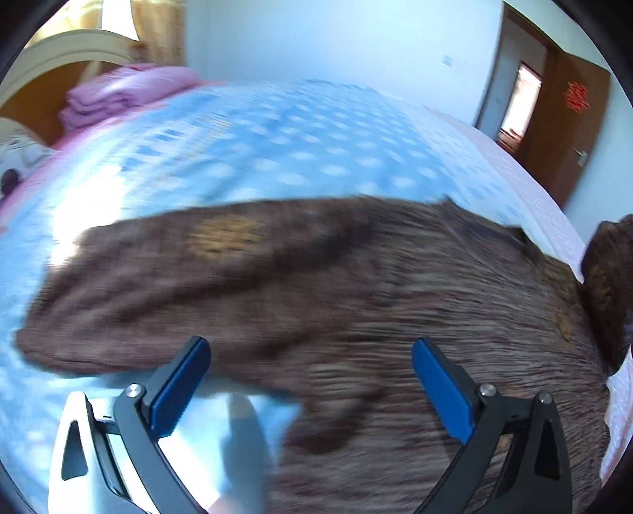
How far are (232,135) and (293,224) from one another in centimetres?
24.9

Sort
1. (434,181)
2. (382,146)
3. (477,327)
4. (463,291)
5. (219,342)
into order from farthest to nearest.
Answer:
(382,146) → (434,181) → (463,291) → (477,327) → (219,342)

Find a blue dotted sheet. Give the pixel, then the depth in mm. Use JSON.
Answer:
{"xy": [276, 150], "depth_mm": 304}

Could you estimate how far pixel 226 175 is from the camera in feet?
0.824

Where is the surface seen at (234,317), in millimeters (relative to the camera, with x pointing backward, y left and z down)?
(-140, 46, 29)

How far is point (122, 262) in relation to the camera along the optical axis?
15.2 centimetres

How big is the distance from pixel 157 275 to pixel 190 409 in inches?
3.74

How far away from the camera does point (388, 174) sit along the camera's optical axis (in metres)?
0.281

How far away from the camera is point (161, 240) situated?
172mm

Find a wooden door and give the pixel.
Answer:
(561, 118)

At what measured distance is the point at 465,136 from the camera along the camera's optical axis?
1.909 feet

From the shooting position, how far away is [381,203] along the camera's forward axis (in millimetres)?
202

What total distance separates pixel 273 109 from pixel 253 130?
5.94 inches

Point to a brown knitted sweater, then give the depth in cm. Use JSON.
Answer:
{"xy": [356, 285], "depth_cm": 16.3}

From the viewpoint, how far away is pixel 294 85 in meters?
0.723

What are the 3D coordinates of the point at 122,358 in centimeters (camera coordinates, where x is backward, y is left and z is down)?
(-10.6, 11.4, 5.5)

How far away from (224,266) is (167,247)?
59 millimetres

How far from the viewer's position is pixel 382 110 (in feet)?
1.853

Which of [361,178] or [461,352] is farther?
[361,178]

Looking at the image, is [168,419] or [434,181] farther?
[434,181]
